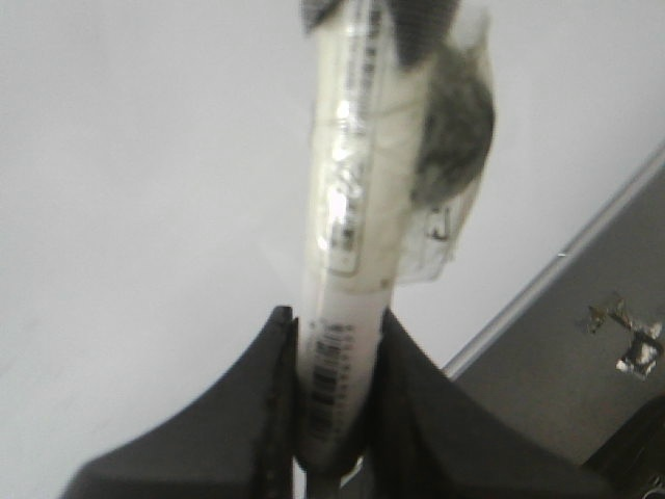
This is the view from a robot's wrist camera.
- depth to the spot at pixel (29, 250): 19.7 cm
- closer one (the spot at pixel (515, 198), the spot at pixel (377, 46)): The spot at pixel (377, 46)
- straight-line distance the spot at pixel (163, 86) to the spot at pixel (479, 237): 19.7 cm
